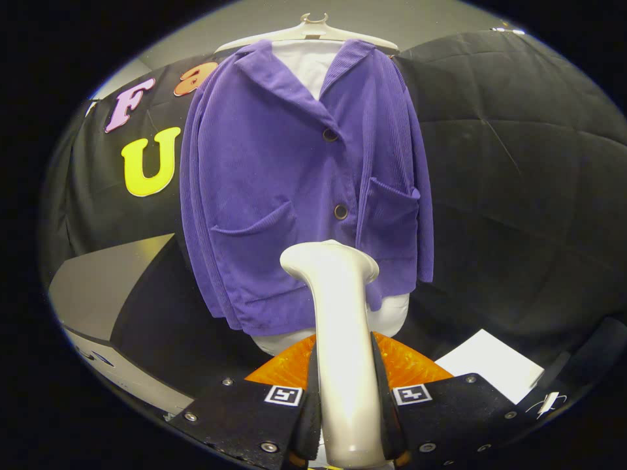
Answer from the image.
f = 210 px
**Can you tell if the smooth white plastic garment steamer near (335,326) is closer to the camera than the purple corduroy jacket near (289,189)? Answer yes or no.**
Yes.

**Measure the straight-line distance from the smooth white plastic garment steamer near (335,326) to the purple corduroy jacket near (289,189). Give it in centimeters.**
23.1 cm.

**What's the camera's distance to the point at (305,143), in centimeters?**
27.4 cm.

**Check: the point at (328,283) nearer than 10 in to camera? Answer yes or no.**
Yes.

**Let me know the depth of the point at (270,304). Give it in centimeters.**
33.3 cm.

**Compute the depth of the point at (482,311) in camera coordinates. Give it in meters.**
0.571 m.

